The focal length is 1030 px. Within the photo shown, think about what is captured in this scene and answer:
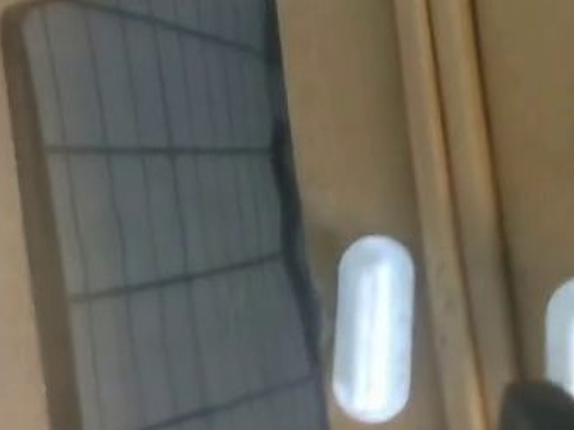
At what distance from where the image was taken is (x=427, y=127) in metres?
0.216

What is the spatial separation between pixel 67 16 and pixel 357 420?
0.409ft

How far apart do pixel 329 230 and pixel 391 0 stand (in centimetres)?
5.0

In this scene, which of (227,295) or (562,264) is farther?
(227,295)

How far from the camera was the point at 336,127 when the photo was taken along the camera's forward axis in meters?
0.226

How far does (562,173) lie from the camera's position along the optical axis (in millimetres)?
211

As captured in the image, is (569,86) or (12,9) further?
(12,9)

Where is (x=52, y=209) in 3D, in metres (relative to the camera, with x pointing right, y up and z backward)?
(-0.061, 0.001, -0.267)

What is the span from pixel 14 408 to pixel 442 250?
11.9cm

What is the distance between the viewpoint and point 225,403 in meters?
0.251

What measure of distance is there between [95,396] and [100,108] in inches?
2.95

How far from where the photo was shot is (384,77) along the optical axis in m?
0.222

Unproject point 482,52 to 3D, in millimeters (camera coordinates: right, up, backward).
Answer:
(39, 33, -217)

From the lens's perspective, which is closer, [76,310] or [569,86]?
[569,86]

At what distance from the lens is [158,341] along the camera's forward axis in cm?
26.0

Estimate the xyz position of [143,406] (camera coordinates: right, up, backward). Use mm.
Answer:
(-37, -49, -260)

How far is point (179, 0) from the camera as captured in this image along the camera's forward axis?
0.249 metres

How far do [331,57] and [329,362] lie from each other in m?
0.066

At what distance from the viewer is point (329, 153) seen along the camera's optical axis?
0.744ft

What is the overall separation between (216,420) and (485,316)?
0.245 feet

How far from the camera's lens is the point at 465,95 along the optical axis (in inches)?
8.48
